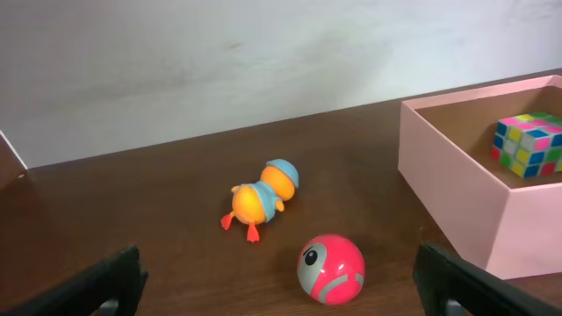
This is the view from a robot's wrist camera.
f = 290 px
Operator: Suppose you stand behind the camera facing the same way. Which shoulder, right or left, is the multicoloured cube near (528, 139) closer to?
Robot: Right
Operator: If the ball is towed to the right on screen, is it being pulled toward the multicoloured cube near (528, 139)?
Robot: Yes
